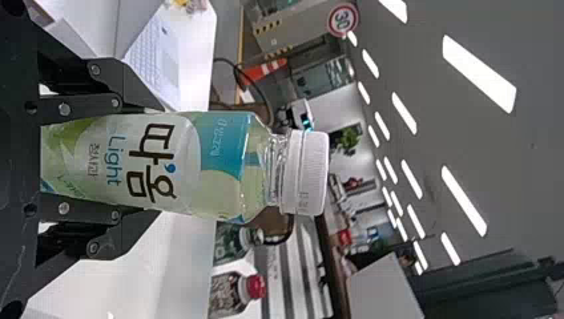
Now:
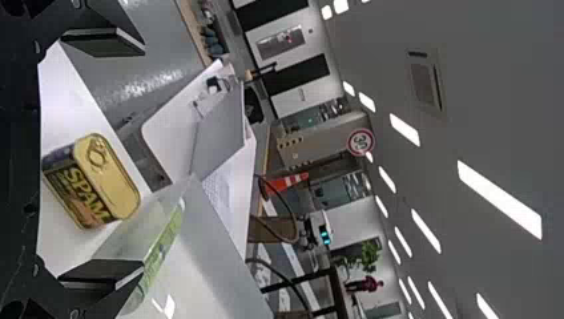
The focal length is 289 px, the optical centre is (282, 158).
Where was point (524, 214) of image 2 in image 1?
[500, 87]
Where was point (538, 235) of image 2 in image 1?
[508, 109]
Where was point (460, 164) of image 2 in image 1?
[446, 39]
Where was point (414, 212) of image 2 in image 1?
[394, 95]
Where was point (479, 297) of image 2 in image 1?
[444, 169]
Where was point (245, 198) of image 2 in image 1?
[201, 78]
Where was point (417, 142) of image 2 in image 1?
[403, 18]
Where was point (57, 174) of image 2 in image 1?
out of view
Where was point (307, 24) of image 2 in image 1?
out of view
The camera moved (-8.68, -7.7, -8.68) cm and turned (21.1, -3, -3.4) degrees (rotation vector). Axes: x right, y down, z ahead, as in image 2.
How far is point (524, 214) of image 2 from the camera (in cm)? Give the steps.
In image 1: (500, 87)
Lens distortion: small
With the camera's turn undone = (500, 87) rotated by (-21.1, 3, 3.4) degrees = (522, 208)
Shift in y = 208 - 214 = -6 px, too small to triangulate
Estimated depth ≈ 285.1 cm
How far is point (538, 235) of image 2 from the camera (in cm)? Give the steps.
In image 1: (508, 109)
Lens distortion: small
With the camera's turn undone = (508, 109) rotated by (-21.1, 3, 3.4) degrees = (537, 232)
Shift in y = 232 - 235 = -3 px, too small to triangulate
Estimated depth ≈ 275.6 cm
